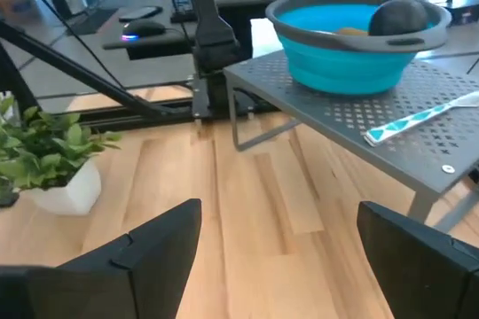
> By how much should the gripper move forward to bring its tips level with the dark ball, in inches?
About 9.3 inches
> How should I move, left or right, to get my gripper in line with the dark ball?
Right
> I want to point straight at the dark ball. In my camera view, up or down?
Up
